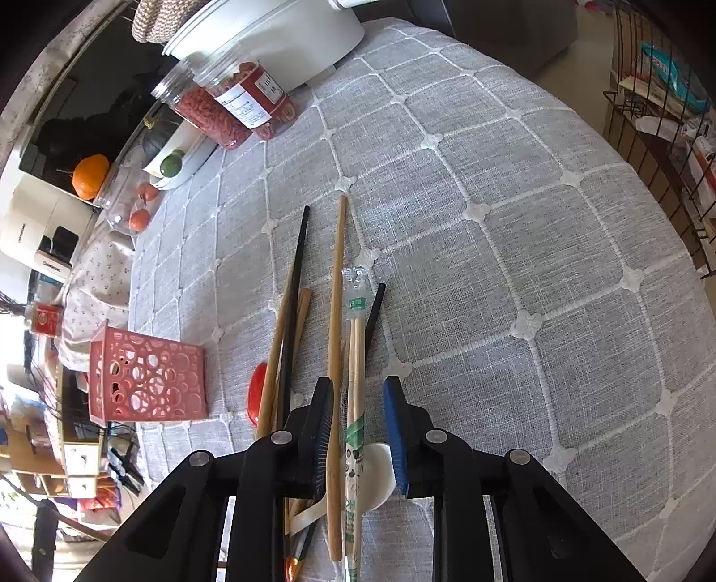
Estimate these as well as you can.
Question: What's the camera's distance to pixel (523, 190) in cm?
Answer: About 12.9 cm from the camera.

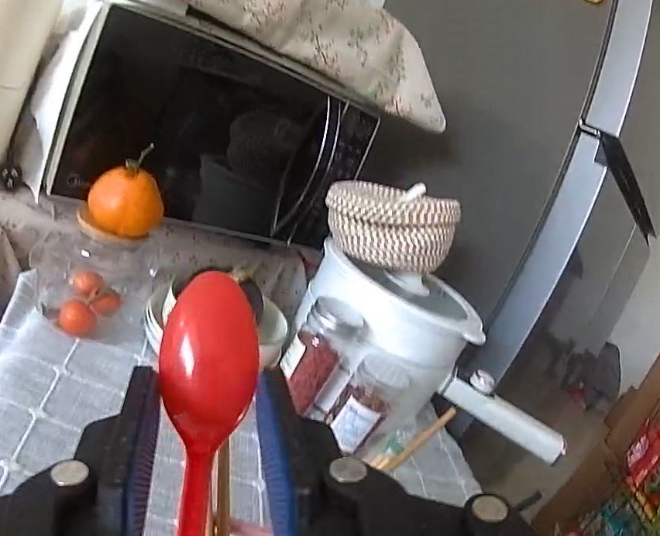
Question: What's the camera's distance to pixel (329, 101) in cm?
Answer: About 65.0 cm from the camera.

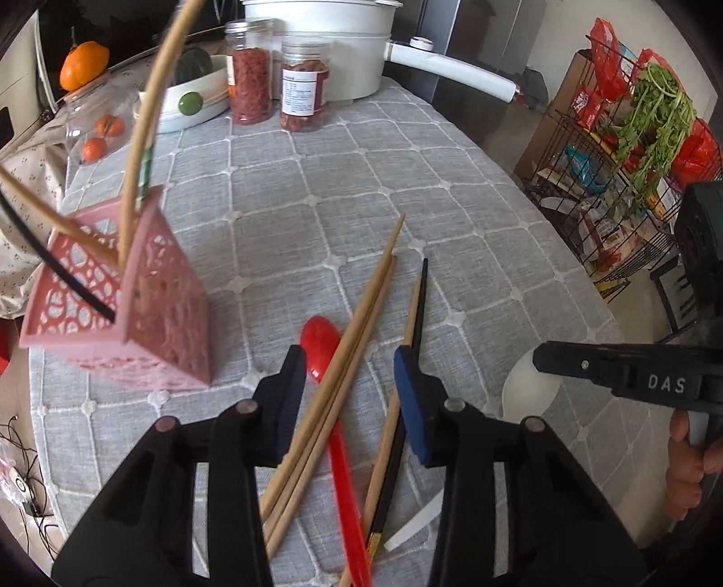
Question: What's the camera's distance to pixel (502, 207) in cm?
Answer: About 26.7 cm from the camera.

